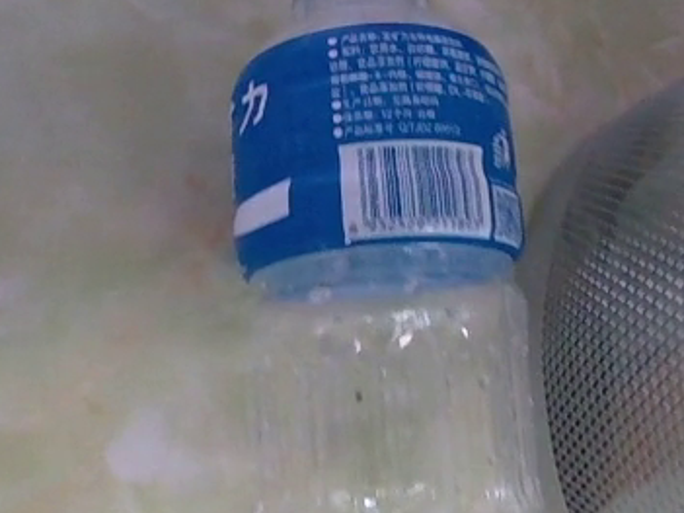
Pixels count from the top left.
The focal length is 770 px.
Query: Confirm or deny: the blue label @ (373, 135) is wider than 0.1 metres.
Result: no
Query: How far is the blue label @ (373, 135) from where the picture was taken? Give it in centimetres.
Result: 14.7 centimetres
